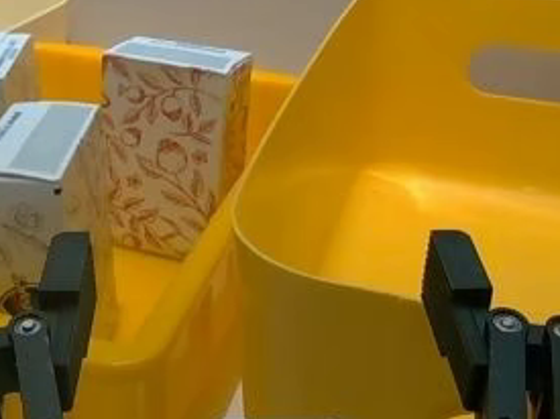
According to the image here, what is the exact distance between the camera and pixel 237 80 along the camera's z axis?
354 mm

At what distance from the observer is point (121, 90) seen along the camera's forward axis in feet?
1.17

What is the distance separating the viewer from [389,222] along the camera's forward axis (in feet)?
1.48

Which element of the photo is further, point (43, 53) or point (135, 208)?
point (43, 53)

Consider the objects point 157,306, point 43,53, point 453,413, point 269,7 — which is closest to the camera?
point 453,413

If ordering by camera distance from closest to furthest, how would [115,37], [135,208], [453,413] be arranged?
[453,413] → [135,208] → [115,37]

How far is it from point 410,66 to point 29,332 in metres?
0.34

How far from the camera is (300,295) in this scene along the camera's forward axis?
192mm

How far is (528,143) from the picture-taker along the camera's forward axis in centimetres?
46.2

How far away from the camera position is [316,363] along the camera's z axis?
0.662 ft

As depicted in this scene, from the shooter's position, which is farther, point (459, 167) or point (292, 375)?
point (459, 167)

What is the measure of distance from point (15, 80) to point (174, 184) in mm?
86

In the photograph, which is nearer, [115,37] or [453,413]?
[453,413]

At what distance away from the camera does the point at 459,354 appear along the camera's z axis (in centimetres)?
16.0

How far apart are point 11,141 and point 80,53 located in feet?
0.62

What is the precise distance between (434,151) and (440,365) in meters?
0.30

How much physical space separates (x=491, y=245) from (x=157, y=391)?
247mm

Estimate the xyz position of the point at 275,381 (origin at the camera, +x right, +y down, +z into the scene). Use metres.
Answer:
(-0.002, 0.043, 0.212)

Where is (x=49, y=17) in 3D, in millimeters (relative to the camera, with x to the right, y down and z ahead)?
(-147, -122, 491)

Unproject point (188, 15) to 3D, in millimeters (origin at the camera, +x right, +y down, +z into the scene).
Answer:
(-62, -132, 532)

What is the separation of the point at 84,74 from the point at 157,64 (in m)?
0.11

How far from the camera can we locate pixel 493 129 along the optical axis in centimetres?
46.3

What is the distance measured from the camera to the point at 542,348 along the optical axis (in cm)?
15.5
